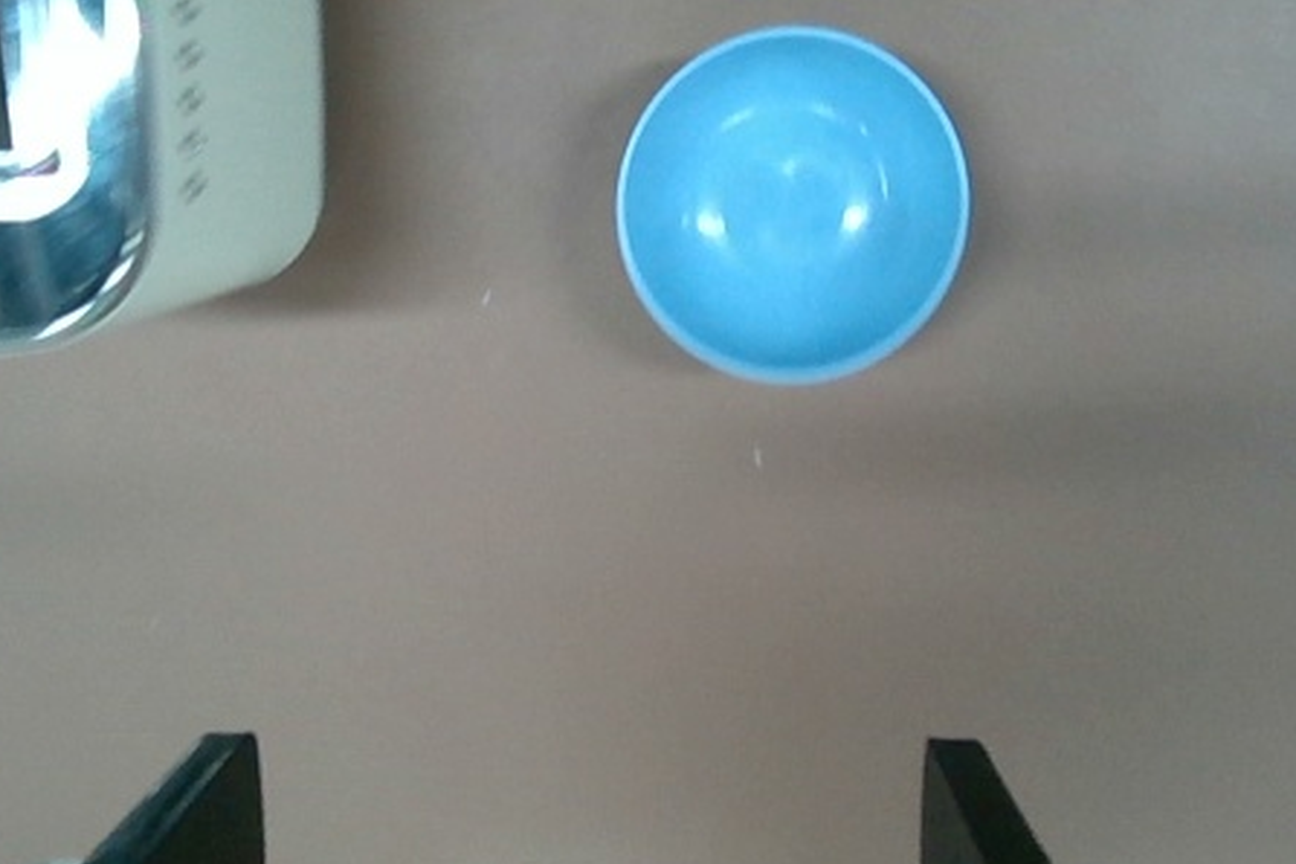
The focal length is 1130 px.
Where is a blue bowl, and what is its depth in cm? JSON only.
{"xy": [790, 210], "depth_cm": 47.1}
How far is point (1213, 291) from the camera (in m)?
0.489
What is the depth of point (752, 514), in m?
0.517
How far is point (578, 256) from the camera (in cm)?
49.8
